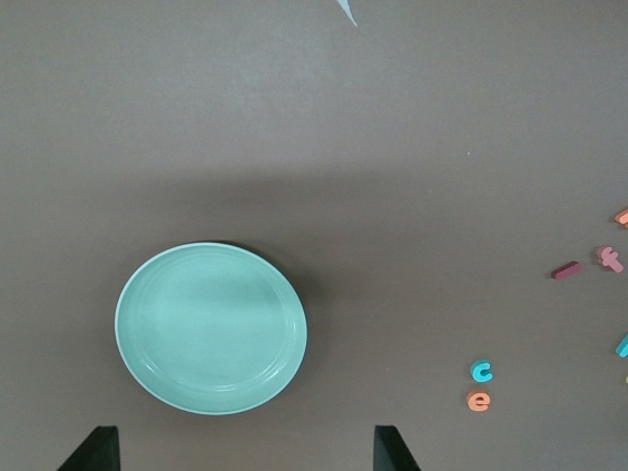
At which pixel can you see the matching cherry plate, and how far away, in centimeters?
not in frame
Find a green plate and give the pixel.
(211, 327)
